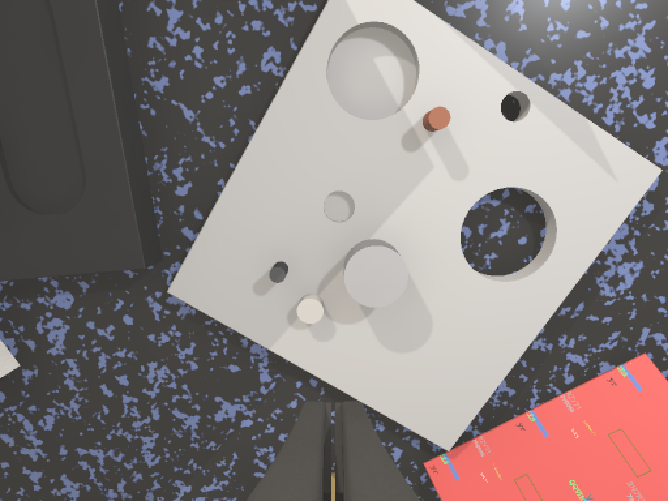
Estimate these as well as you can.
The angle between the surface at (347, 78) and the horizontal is 0 deg.
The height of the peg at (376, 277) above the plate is 2 centimeters.
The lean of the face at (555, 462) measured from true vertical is 55 deg.
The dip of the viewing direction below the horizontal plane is 78 deg.
